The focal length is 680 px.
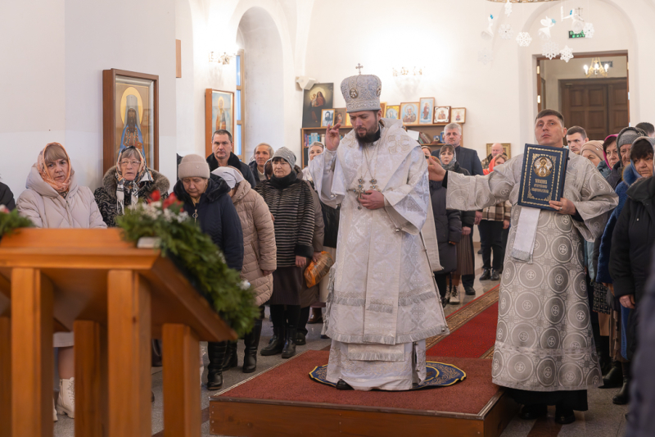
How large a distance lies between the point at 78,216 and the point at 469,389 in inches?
103

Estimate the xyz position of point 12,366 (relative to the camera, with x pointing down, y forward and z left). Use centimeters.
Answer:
(35, 160, 74)

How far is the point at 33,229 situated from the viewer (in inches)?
63.9

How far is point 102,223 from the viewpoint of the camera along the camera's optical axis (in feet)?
14.7

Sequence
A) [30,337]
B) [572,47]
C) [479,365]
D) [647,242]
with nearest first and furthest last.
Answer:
[30,337] < [647,242] < [479,365] < [572,47]

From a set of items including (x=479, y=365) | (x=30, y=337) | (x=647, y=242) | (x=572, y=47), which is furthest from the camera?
(x=572, y=47)

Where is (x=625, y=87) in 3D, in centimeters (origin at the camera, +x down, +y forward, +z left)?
(-323, 1684, -735)

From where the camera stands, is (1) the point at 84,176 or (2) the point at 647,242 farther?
(1) the point at 84,176

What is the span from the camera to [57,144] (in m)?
4.27

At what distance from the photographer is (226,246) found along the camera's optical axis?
441 centimetres

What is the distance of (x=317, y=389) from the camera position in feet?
12.8

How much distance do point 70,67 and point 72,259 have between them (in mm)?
3545

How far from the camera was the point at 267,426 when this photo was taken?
365 cm

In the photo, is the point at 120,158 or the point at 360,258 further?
the point at 120,158

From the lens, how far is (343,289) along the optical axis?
3.99m

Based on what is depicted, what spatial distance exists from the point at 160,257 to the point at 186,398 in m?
0.44

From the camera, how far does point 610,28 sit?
12883 millimetres

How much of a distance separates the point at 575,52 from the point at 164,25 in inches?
392

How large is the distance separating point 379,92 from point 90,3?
2.21m

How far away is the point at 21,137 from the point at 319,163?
2.15m

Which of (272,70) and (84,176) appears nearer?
(84,176)

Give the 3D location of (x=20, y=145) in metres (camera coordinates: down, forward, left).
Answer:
(-0.50, 4.74, 2.13)

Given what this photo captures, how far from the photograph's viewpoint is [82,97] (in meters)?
4.80
